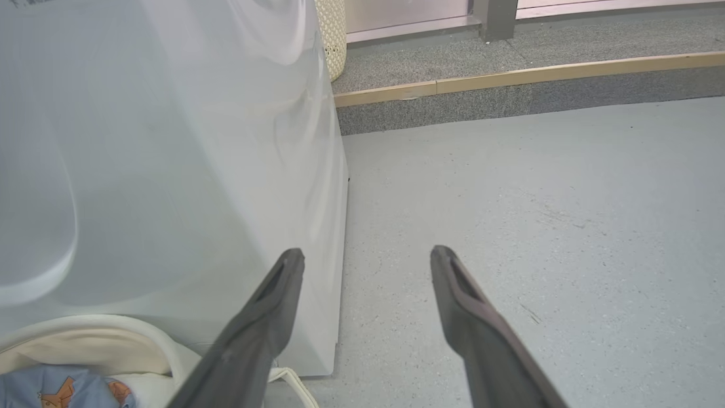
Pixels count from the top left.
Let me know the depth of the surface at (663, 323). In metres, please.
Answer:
0.404 metres, roughly.
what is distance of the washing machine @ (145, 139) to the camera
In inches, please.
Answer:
That's 6.5 inches.
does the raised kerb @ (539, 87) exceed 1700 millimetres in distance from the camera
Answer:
No
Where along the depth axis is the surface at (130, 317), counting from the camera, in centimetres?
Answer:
Around 28.1 centimetres.
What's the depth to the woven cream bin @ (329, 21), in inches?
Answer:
Around 29.4 inches.
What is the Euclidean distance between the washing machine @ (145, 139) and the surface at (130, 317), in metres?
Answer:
It comes to 0.200 metres.
